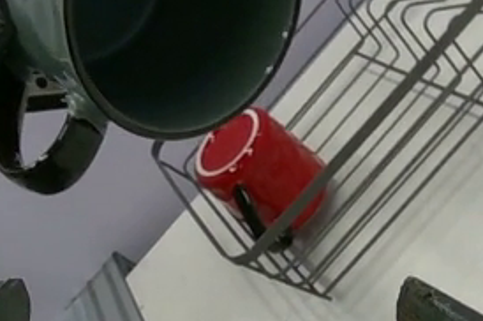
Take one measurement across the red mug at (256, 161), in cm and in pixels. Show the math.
Real span ≈ 8.0 cm
Endpoints: (221, 199), (286, 130)
Apparent span = sqrt((286 - 221)^2 + (199 - 130)^2) = 95 px
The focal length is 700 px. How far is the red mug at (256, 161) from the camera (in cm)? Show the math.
Depth = focal length * real span / apparent span = 700 * 8.0 / 95 = 58.9 cm
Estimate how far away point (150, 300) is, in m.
0.74
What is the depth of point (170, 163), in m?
0.83
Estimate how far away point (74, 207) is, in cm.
81.3
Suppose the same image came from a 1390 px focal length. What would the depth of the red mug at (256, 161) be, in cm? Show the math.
Depth = focal length * real span / apparent span = 1390 * 8.0 / 95 = 117.1 cm
